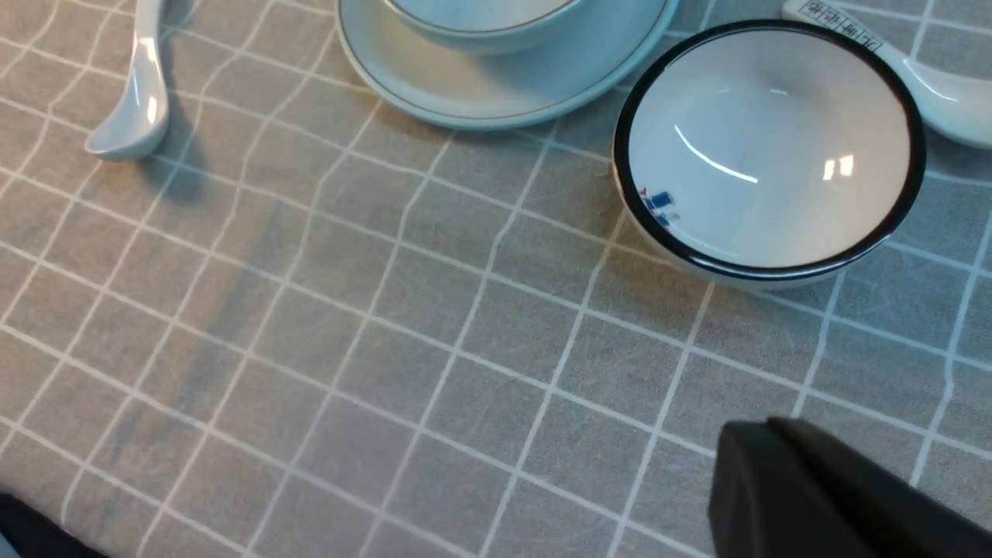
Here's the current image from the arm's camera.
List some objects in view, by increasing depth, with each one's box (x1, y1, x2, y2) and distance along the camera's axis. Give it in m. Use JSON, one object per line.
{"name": "white ceramic spoon", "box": [781, 0, 992, 149], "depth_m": 0.306}
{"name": "light blue bowl", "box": [382, 0, 592, 56], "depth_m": 0.317}
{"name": "light blue plate", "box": [337, 0, 678, 130], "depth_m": 0.360}
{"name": "white ceramic spoon", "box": [84, 0, 169, 160], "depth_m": 0.391}

